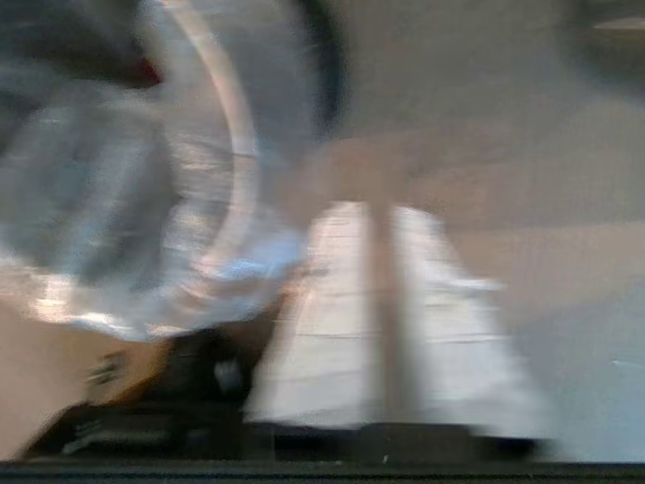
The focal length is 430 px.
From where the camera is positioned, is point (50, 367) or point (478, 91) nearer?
point (478, 91)

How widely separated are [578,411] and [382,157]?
501 mm

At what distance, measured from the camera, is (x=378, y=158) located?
1.696 ft

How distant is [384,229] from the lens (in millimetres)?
558

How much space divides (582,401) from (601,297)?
190 mm

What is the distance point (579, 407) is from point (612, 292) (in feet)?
0.69

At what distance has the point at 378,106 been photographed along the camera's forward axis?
0.49m

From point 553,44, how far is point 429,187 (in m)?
0.20

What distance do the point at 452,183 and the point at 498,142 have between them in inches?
2.67

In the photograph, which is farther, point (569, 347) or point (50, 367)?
point (50, 367)

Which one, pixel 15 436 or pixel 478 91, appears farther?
pixel 15 436

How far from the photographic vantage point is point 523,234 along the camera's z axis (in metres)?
0.53

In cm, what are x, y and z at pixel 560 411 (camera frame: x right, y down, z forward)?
(36.7, 26.1, 64.7)

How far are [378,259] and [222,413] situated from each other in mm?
269

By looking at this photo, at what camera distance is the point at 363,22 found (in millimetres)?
454

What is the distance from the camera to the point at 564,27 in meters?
0.42

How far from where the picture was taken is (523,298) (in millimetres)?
568

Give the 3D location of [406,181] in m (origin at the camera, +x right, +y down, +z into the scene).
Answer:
(0.102, -0.074, 0.523)

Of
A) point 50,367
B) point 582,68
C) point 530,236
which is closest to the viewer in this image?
point 582,68

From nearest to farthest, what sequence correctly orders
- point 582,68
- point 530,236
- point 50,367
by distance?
1. point 582,68
2. point 530,236
3. point 50,367

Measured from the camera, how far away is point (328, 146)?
524 millimetres

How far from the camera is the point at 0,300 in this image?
0.73 metres

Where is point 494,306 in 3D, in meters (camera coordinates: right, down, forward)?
(0.237, 0.088, 0.583)
